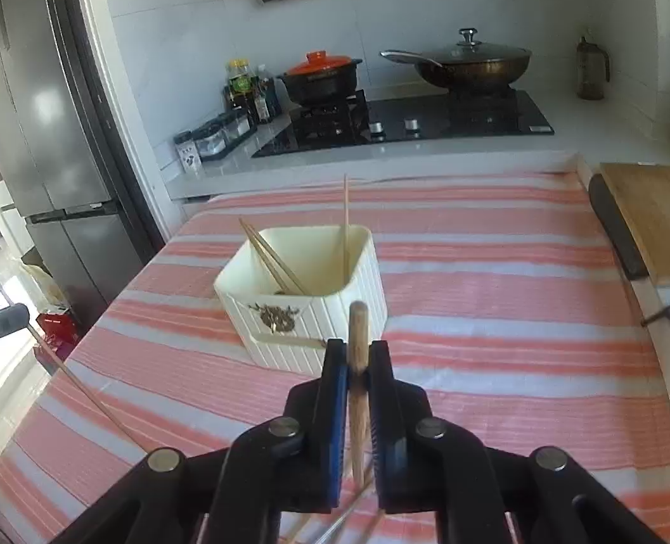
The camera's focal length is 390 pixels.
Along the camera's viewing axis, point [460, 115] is 35 inches out.
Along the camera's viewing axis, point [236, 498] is 2 inches out.
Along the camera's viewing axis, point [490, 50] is 30 inches out.
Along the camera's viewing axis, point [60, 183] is 42 inches out.
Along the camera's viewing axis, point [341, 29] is 44 inches out.
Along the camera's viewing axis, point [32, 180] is 44 inches out.
